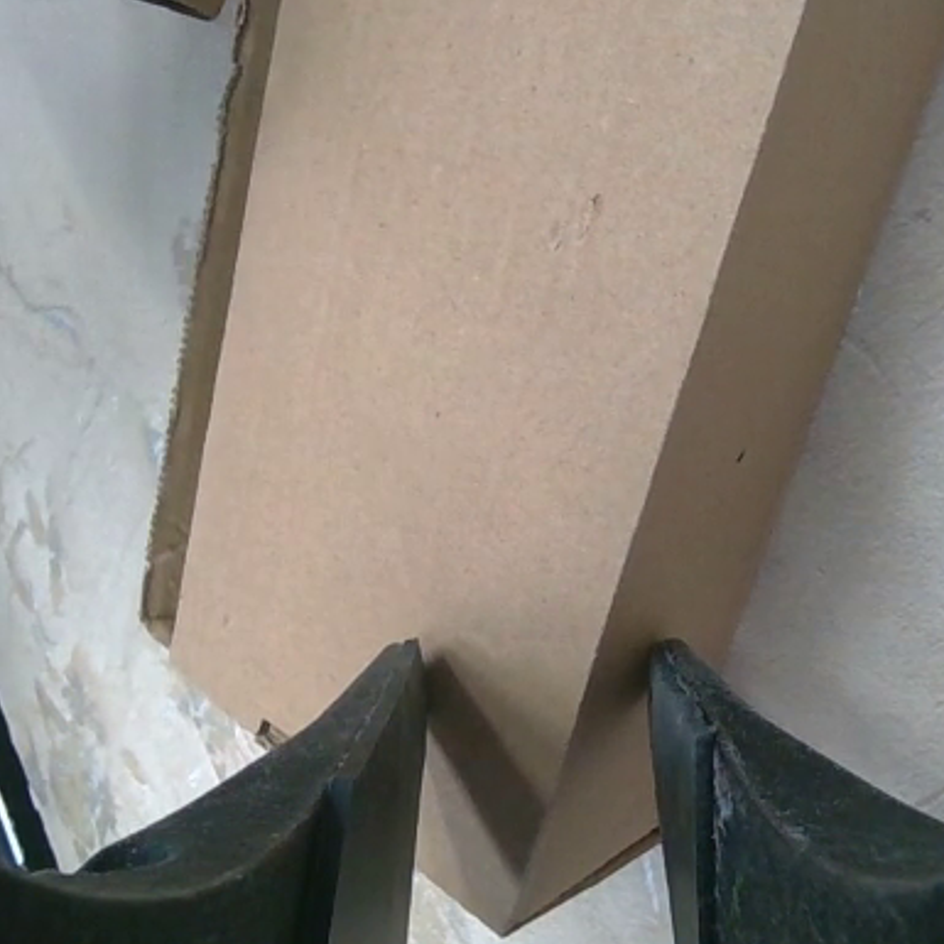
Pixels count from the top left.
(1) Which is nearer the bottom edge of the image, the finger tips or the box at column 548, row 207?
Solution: The finger tips are closer to the bottom edge than the box at column 548, row 207.
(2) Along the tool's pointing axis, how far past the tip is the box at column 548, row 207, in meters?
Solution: Close to 0.034 meters.
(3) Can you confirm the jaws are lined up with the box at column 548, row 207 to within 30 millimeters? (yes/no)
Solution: No.
